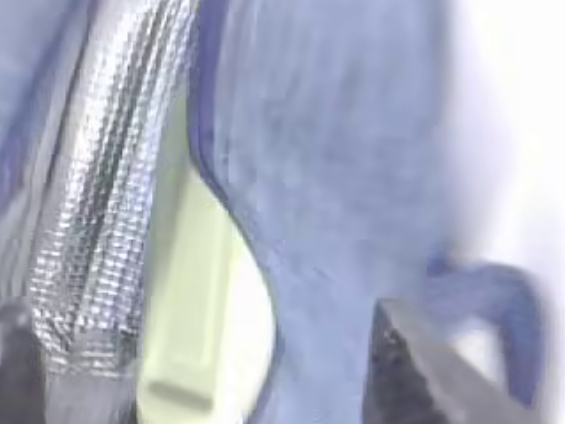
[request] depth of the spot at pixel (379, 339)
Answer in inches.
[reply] 4.4in
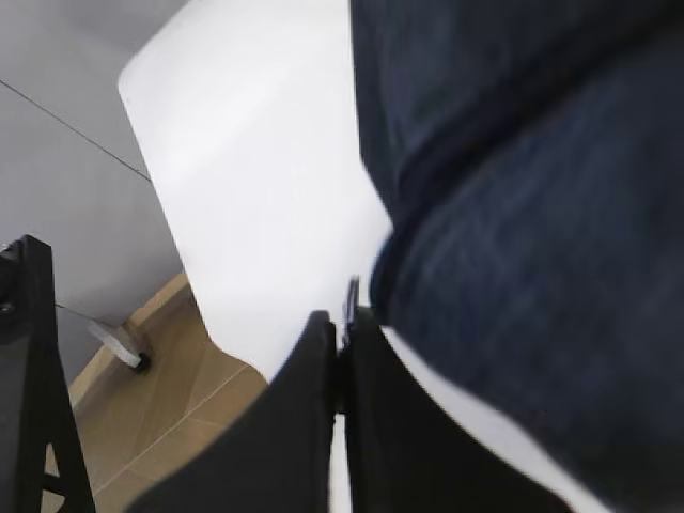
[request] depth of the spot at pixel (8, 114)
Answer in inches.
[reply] 40.3in
